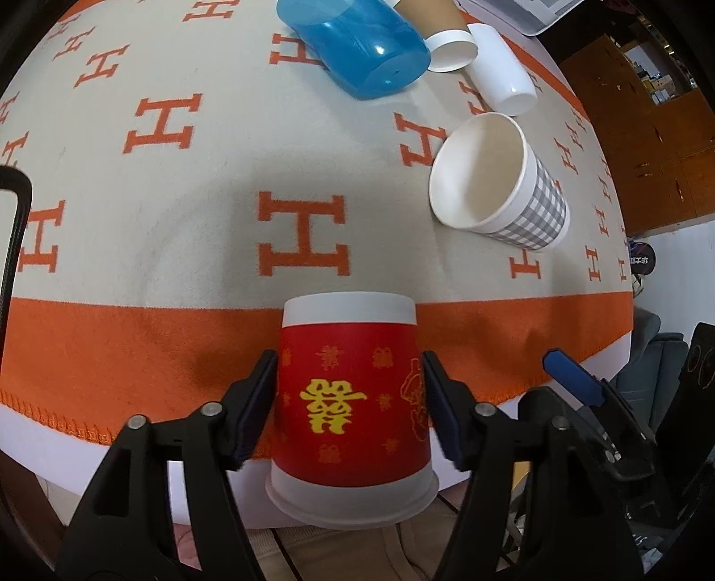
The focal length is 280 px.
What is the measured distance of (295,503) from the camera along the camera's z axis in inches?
2.81

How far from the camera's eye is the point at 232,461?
0.063m

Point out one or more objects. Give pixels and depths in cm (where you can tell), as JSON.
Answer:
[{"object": "H-patterned cloth", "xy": [178, 201], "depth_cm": 11.8}, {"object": "brown paper cup", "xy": [442, 31]}, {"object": "white cup", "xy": [500, 67], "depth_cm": 16.3}, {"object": "blue plastic cup", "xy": [357, 45], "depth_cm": 12.0}, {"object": "grey checked paper cup", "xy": [500, 178], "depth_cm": 13.0}, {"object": "red paper cup", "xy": [352, 393], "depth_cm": 7.9}]

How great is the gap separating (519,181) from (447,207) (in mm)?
57

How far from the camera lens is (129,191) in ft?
0.355

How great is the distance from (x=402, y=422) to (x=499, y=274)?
0.479ft

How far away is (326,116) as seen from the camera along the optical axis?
0.151m

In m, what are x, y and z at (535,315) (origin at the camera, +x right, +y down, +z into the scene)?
(0.156, 0.029, 0.193)

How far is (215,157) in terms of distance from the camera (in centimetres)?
12.6

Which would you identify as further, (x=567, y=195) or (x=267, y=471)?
(x=567, y=195)

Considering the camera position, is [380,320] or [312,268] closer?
[380,320]

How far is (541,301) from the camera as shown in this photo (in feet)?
0.650

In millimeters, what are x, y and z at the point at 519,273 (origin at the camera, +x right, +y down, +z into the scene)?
(135, -7, 190)

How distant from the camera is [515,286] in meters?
0.187

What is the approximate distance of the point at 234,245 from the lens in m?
0.127

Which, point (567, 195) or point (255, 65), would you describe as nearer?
point (255, 65)

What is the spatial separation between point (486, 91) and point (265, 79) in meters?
0.193
